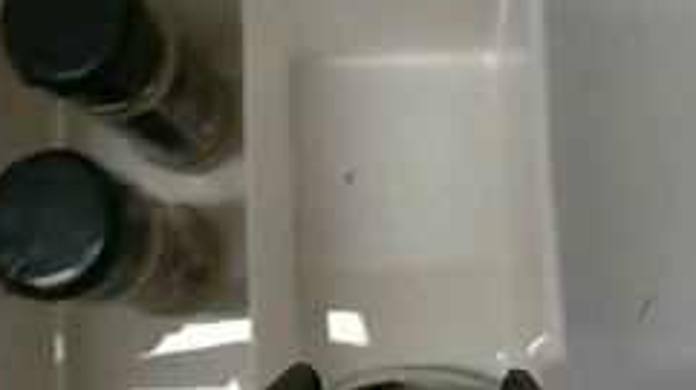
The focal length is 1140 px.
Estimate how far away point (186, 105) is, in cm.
36.3
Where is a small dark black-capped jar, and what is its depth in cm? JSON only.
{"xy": [85, 36], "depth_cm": 30.6}
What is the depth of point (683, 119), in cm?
40.2
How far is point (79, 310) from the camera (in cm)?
40.5
